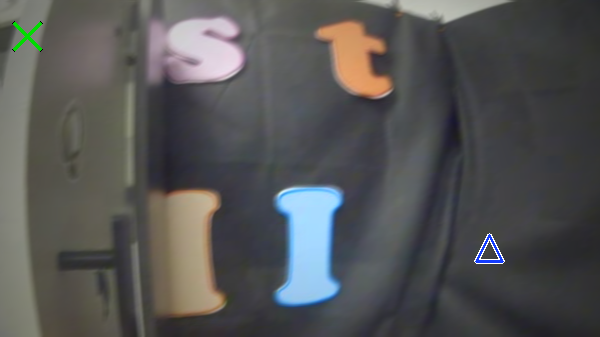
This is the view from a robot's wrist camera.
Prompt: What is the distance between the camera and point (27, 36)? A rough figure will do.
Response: Roughly 0.10 meters.

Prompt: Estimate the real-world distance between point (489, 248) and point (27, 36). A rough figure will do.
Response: Roughly 0.96 meters.

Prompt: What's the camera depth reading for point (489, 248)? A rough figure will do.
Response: Roughly 0.78 meters.

